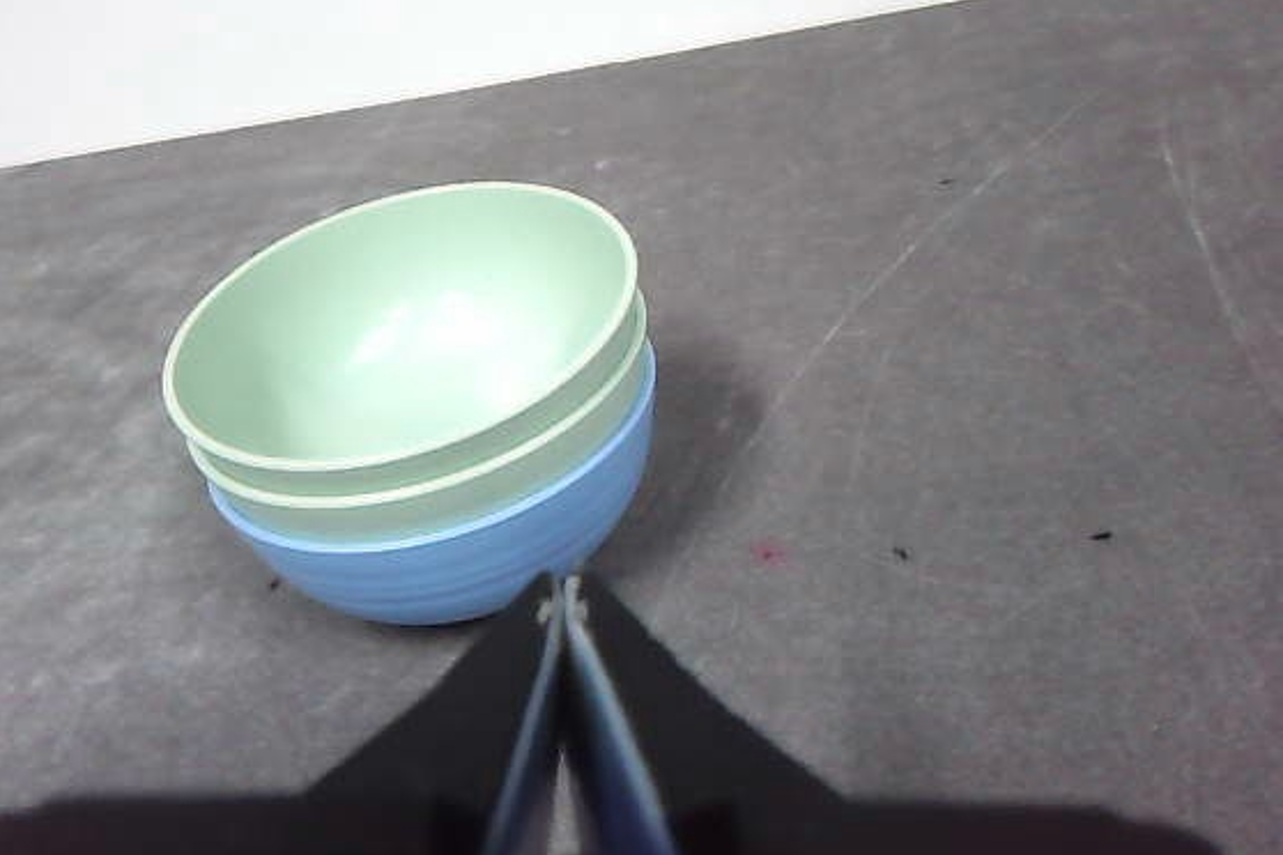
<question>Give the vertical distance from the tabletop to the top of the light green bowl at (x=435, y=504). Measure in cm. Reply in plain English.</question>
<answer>Its top is 7 cm up.</answer>
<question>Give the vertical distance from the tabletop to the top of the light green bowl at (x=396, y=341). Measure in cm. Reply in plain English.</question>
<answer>Its top is 9 cm up.</answer>
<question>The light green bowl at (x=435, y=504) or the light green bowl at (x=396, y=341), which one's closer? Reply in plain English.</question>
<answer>Looks like the light green bowl at (x=435, y=504).</answer>
